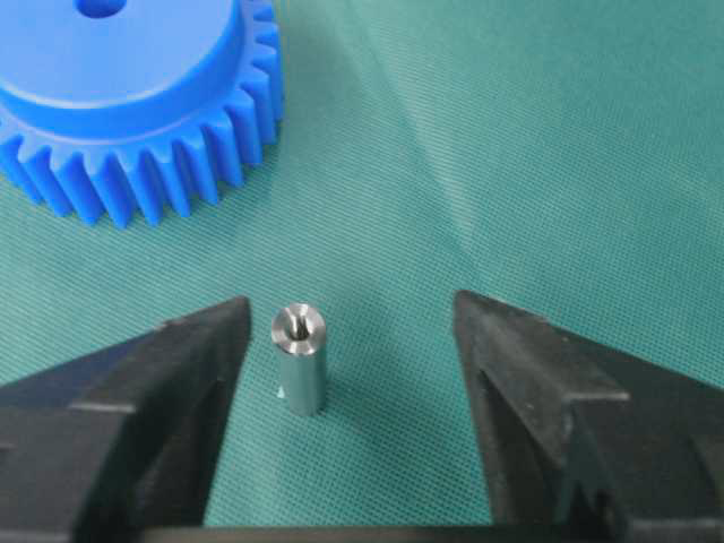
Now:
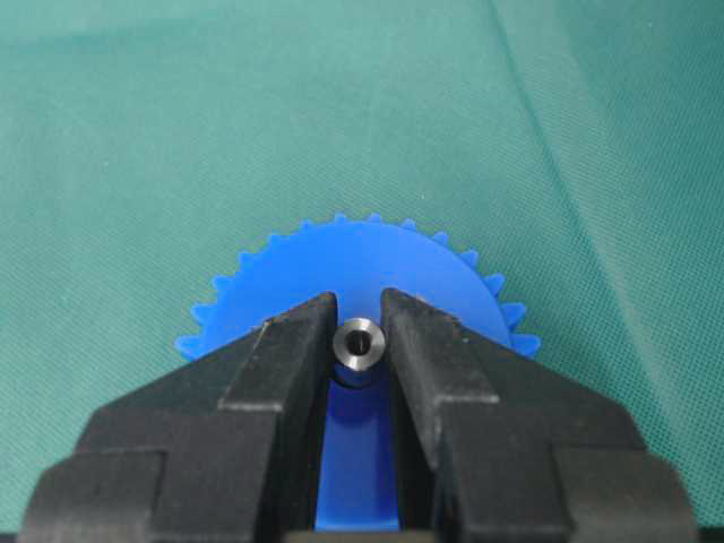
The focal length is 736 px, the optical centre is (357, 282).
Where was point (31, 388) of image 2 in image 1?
out of view
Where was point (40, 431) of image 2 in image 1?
out of view
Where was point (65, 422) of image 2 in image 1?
out of view
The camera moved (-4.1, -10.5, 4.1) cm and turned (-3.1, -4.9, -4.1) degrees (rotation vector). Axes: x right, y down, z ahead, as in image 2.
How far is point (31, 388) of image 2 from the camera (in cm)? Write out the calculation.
In image 1: out of view, so can't triangulate
Depth by eye ≈ 19.9 cm
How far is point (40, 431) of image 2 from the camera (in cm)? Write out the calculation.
In image 1: out of view, so can't triangulate
Depth by eye ≈ 19.4 cm
